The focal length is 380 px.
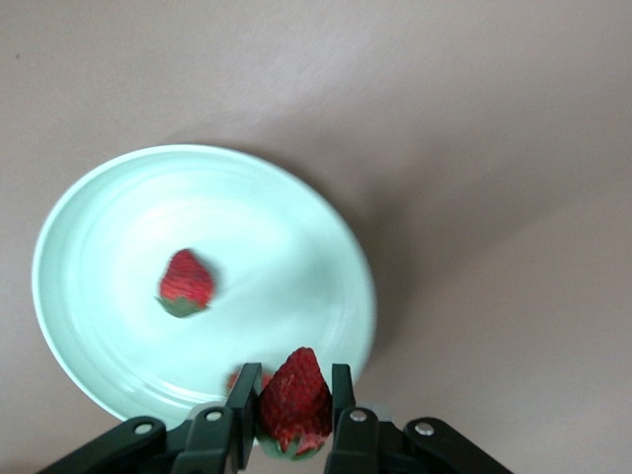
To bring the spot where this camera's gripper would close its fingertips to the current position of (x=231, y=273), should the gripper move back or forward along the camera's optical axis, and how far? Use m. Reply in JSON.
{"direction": "forward", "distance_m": 0.071}

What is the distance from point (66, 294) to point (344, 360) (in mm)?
174

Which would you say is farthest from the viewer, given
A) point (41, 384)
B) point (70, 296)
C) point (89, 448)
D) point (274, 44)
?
point (41, 384)

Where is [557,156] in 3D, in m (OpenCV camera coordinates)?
(0.135, -0.048, 0.215)

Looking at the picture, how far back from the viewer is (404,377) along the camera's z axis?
264mm

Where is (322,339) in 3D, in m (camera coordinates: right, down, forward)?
(0.002, 0.062, 0.244)

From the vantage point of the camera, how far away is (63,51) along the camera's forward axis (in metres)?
0.203

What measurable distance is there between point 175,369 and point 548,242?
0.827 feet

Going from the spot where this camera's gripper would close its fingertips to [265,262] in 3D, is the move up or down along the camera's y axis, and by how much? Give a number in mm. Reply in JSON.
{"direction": "up", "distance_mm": 50}

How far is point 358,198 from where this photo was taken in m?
0.225

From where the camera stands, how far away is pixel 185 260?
22.4 centimetres

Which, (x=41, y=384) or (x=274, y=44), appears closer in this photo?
(x=274, y=44)

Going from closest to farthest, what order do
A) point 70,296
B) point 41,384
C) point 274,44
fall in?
1. point 274,44
2. point 70,296
3. point 41,384

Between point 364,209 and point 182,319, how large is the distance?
5.33 inches

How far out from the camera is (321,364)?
9.70 inches

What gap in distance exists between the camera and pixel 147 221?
0.225 meters

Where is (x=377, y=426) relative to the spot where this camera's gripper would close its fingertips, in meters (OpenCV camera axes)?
(0.028, -0.007, -0.050)

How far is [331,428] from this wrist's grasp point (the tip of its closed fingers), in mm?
28

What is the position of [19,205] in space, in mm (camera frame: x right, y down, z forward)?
(-182, -22, 230)

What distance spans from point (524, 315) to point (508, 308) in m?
0.013

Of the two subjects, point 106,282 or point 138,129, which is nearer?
point 138,129

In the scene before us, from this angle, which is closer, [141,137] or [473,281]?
[141,137]

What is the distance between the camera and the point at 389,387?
0.266m

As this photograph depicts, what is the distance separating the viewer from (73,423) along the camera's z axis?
282mm

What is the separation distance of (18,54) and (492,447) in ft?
1.288

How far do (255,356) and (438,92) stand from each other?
0.195 metres

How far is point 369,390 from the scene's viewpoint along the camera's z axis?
0.877 ft
